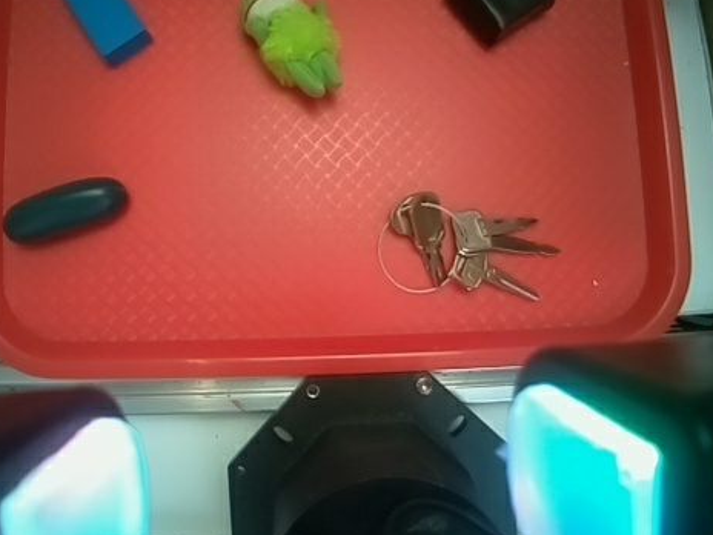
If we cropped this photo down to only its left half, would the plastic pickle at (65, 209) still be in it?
yes
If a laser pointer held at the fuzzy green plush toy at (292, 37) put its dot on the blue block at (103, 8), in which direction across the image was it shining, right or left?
left
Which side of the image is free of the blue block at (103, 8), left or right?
right
